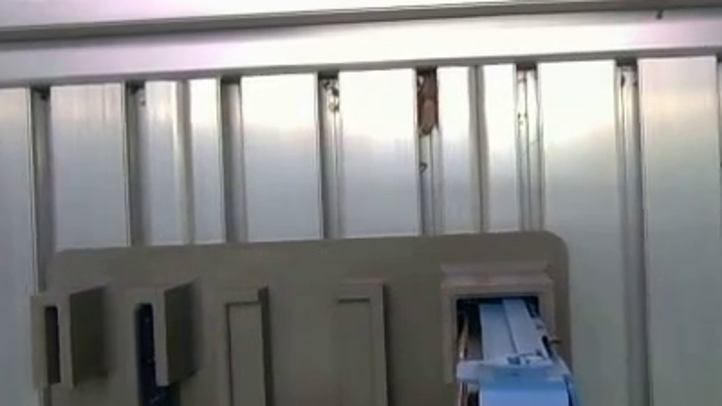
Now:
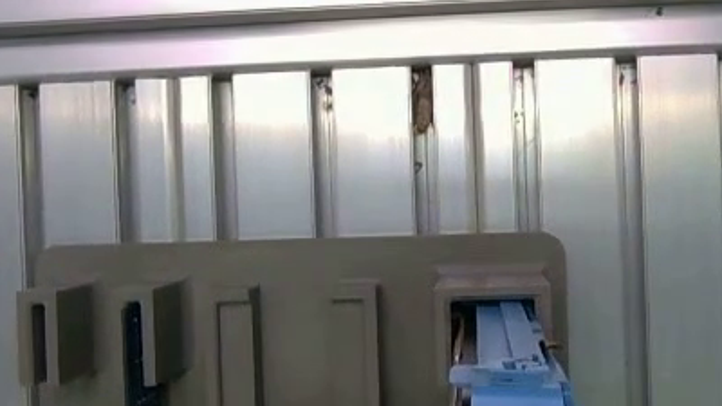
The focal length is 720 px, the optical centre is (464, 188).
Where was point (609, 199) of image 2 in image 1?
[610, 199]
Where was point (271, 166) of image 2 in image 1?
[279, 168]
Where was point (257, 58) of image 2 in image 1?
[265, 61]
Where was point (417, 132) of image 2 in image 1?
[422, 134]
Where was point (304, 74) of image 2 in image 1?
[311, 77]
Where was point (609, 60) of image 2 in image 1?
[610, 62]
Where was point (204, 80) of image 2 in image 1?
[213, 82]
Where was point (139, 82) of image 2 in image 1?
[149, 84]
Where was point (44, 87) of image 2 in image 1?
[55, 90]
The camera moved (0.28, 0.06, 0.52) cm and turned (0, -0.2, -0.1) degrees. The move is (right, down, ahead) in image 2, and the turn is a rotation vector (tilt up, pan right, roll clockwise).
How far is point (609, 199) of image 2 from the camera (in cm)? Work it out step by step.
Same point in image 1: (610, 199)
Lens distortion: small
Corrected for the turn = (610, 199) rotated by (0, 0.2, 0.1) degrees = (613, 199)
Disparity in x = 613 - 609 = 4 px, too small to triangulate
Depth ≈ 27.6 cm
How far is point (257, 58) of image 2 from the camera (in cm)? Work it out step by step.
Same point in image 1: (265, 61)
Lens distortion: small
Corrected for the turn = (265, 61) rotated by (0, 0.2, 0.1) degrees = (268, 61)
Disparity in x = 268 - 257 = 11 px
Pixels from centre = 268 - 464 = -196 px
Depth = (focal length * move right - pixels from centre * move ahead) / disparity = (720 * 0.28 - (-196) * 0.52) / 11 = (201.6 - (-101.92)) / 11 = 303.52 / 11 = 27.6 cm
